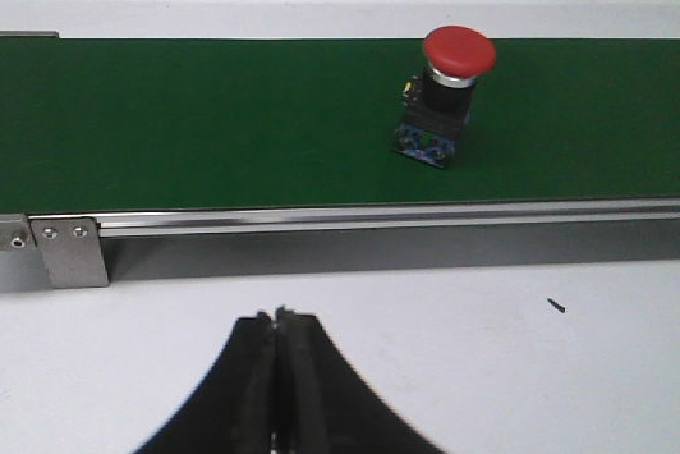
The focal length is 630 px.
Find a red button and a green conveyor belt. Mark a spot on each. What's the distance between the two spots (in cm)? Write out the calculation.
Red button: at (459, 53), depth ≈ 35.1 cm
Green conveyor belt: at (33, 125), depth ≈ 38.0 cm
Gap in the image plane ≈ 25.1 cm
Depth gap = 38.0 - 35.1 = 2.9 cm
Distance = sqrt(gap in the image plane^2 + depth gap^2) = sqrt(25.1^2 + 2.9^2) = 25.3 cm
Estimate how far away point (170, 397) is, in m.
0.356
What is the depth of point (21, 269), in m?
0.397
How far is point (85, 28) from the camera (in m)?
0.547
